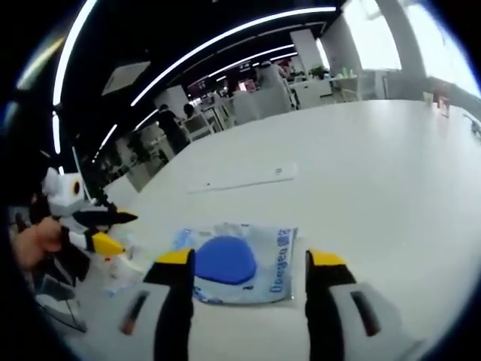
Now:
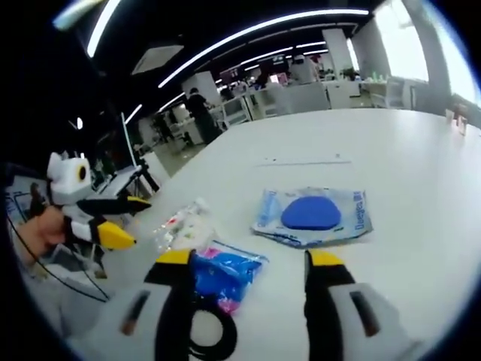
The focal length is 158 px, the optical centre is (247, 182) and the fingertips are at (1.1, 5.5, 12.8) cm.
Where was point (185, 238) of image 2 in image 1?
[112, 278]
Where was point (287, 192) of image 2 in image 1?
[201, 231]
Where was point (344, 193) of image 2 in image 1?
[267, 233]
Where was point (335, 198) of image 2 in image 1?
[253, 240]
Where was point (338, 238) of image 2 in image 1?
[244, 299]
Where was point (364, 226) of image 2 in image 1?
[283, 289]
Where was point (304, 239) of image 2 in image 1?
[207, 293]
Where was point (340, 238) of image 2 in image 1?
[247, 301]
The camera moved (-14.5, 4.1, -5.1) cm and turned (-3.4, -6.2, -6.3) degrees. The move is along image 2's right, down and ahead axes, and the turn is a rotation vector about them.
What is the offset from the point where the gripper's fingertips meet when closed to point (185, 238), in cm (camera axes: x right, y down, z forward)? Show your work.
Same point in image 1: (112, 278)
Lens distortion: too large to triangulate
Depth ≈ 26.7 cm
Right of the camera ≈ -11.6 cm
Down from the camera ≈ 10.4 cm
Offset = (right, down, depth) − fingertips = (-11.6, 10.4, 26.7) − (1.1, 5.5, 12.8) = (-12.7, 4.9, 13.9) cm
If I closed now, would that point be between the fingertips? no
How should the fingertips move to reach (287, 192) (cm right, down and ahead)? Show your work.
Same point in image 1: (201, 231)
Lens distortion: small
With the camera's turn undone = (201, 231) rotated by (3.4, 6.2, 6.3) degrees = (215, 216)
Shift in x = 215 − 287 = -72 px
Pixels from centre = 215 − 247 = -32 px
Depth = (focal length × move right − pixels from centre × move ahead) / shift = (158 × (-14.5) − (-32) × (-5.1)) / (-72) = (-2291 − 163.2) / (-72) = -2454.2 / (-72) = 34.1 cm
Right of the camera ≈ 8.9 cm
Down from the camera ≈ 2.2 cm
Offset = (right, down, depth) − fingertips = (8.9, 2.2, 34.1) − (1.1, 5.5, 12.8) = (7.8, -3.3, 21.3) cm
If I closed now, would that point be between the fingertips? no
